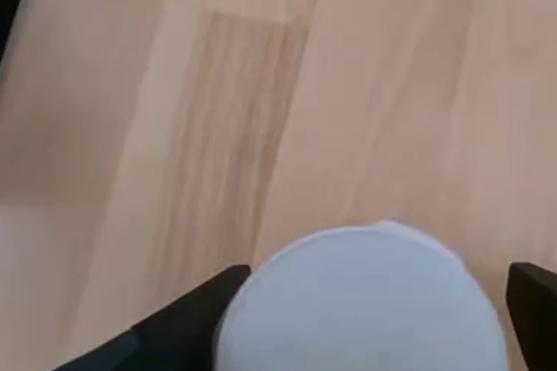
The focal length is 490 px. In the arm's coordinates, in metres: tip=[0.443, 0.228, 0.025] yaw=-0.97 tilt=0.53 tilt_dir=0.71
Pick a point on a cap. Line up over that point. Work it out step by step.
Cap: pixel (360, 343)
Going straight down, the gripper lands at: (388, 290)
Error right in the picture ~ -0.005 m
Error up in the picture ~ -0.007 m
Picture right, in the arm's axes = (cos(yaw), sin(yaw)) = (cos(-0.97), sin(-0.97)) = (0.565, -0.825)
Picture up, in the arm's axes = (-sin(yaw), cos(yaw)) = (0.825, 0.565)
Move = error right * picture right + error up * picture up = -0.005 * (0.565, -0.825) + (-0.007) * (0.825, 0.565) = (-0.009, 0.000) m
Goal = tip + move = (0.443, 0.228) + (-0.009, 0.000) = (0.434, 0.228) m
Distance to move = sqrt((-0.009)**2 + 0.000**2) = 0.009 m
Lined up before the move (within 0.02 m)? 0.009 < 0.02, so yes
